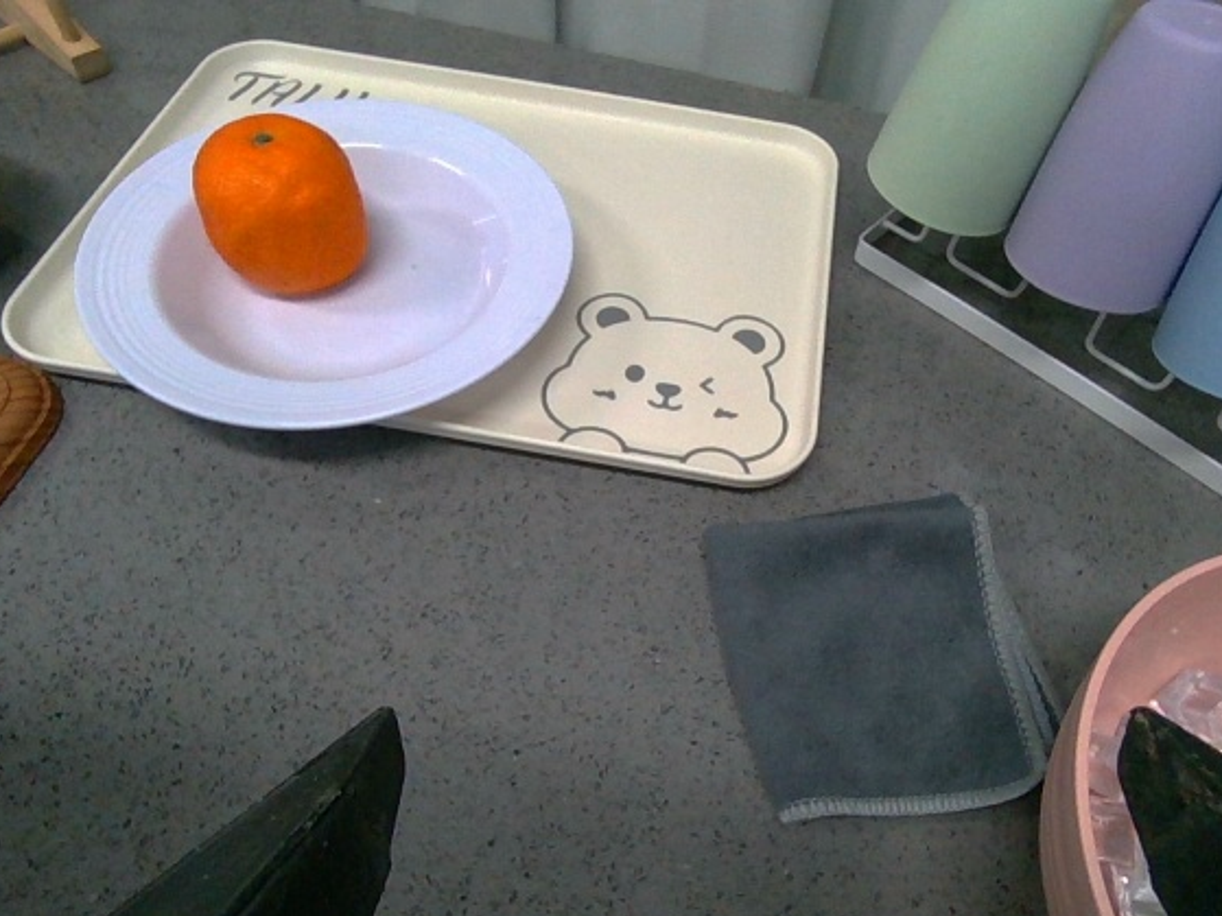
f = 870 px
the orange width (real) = 7 centimeters.
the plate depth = 44 centimeters.
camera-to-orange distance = 37 centimeters.
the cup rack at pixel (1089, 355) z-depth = 44 centimeters.
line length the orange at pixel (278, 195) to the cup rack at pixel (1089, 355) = 39 centimeters.
